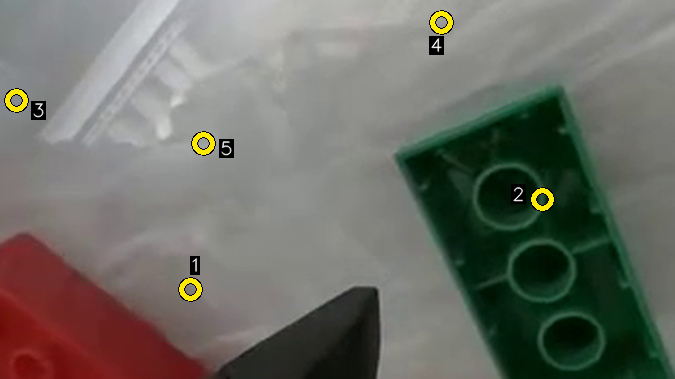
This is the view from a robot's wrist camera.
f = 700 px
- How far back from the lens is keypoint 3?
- approximately 16.6 centimetres
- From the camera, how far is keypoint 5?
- approximately 16.0 centimetres
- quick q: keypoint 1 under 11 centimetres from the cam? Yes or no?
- no
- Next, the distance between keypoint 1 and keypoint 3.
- approximately 5.7 centimetres
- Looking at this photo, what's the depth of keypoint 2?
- approximately 12.9 centimetres
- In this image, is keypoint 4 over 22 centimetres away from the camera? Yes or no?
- no
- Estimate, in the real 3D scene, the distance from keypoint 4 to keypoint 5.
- approximately 5.8 centimetres
